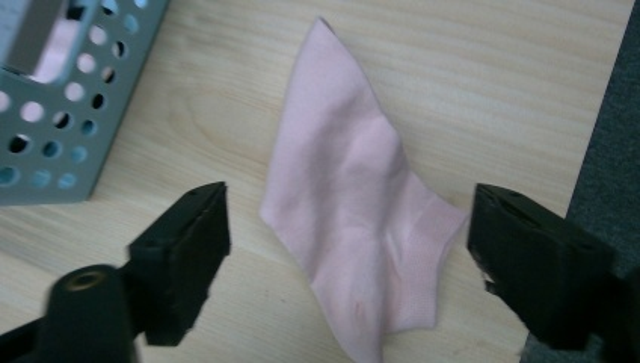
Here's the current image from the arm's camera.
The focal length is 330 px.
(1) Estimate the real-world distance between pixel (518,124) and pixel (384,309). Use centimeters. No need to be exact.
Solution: roughly 12 cm
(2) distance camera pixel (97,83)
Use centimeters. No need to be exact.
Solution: I'd estimate 17 cm.
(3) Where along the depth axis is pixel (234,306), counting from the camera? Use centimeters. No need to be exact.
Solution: 18 cm.
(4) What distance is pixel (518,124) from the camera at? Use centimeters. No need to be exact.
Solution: Close to 17 cm.
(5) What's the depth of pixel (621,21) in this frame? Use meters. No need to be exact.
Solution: Looks like 0.17 m.
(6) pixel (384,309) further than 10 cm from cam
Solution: Yes
